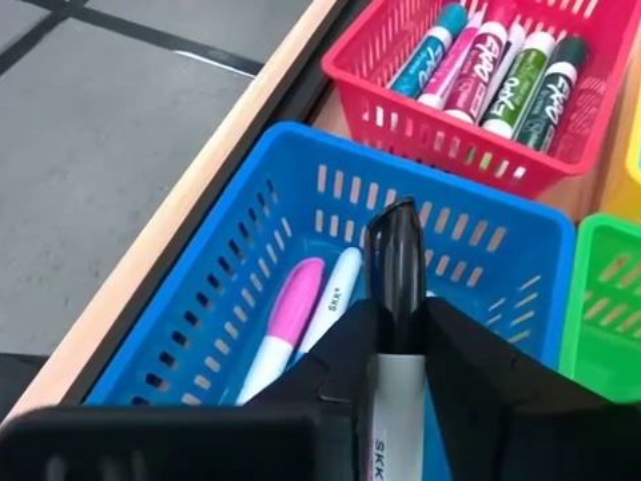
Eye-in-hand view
Give the 3D distance separating the blue bin at (243,254) and the pink-capped marker at (283,321).
~3.1 centimeters
What distance separates the point at (154,356) from the black cap at (394,261)?
~7.9 centimeters
Pick the nearer of the pink-capped marker at (283,321) and the point at (520,365).
the point at (520,365)
Does the blue bin at (243,254) lie beyond 30 centimeters of the camera? (Y/N)
N
how far between the point at (39,104) and the point at (402,434)
~166.4 centimeters
The black cap at (394,261) is how far from the camera?
~10.1 centimeters
The point at (445,275) is how far from the camera?
~18.1 centimeters
In this picture, how far from the camera is the point at (155,95)?
~143.1 centimeters
